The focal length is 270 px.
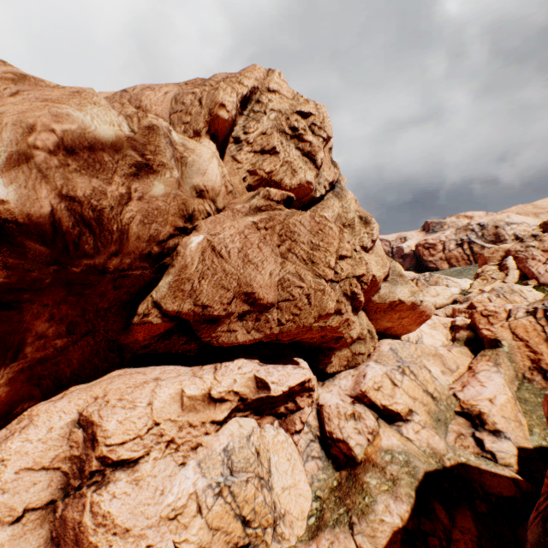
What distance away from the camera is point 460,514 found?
13836 millimetres

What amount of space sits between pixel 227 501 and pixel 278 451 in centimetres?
478

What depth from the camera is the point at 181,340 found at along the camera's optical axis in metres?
16.6

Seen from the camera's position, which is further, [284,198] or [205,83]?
[205,83]

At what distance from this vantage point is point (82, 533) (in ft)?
33.4

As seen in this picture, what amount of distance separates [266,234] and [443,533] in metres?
17.5

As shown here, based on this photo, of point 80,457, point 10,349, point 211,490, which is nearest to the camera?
point 10,349

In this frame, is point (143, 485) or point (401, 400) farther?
point (401, 400)

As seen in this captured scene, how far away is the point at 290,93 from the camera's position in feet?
75.7

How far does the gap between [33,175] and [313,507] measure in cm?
2152

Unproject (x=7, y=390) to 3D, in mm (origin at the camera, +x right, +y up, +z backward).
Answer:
(-10617, -4652, -10906)

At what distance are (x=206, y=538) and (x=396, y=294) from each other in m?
19.5

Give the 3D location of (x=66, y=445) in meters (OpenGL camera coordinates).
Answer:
(-8.74, -7.23, -11.53)

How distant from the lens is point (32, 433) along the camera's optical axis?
36.7 ft

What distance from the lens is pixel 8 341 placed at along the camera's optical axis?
403 inches

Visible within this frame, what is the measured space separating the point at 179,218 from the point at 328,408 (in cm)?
1614

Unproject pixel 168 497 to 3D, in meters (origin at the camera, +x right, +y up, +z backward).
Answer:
(-4.63, -9.81, -12.00)

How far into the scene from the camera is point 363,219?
22047 millimetres

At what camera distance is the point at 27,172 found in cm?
862

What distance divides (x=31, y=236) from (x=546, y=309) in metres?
35.5

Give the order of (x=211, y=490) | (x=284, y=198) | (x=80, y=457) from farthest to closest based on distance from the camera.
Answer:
(x=284, y=198) > (x=211, y=490) > (x=80, y=457)

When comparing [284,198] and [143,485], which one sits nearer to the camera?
[143,485]

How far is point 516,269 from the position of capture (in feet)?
122
